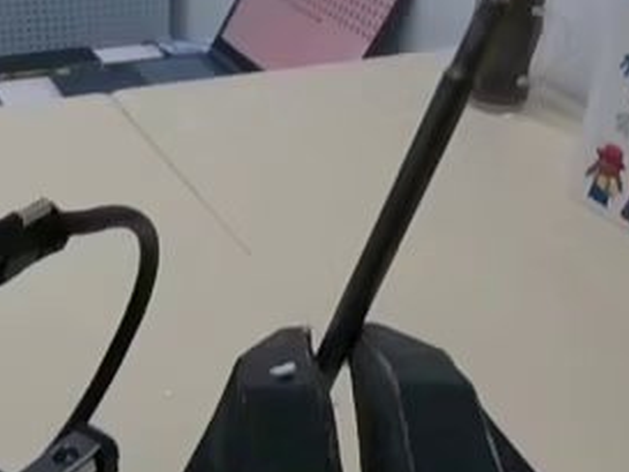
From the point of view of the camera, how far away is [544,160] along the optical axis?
0.71m

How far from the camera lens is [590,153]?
2.092 ft

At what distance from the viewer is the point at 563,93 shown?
835mm

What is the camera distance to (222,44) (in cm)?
130.0

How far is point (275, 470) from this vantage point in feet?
0.23

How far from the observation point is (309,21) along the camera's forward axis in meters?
1.14

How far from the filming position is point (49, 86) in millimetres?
1171

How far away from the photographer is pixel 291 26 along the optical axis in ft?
3.83

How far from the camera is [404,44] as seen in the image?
105.5cm
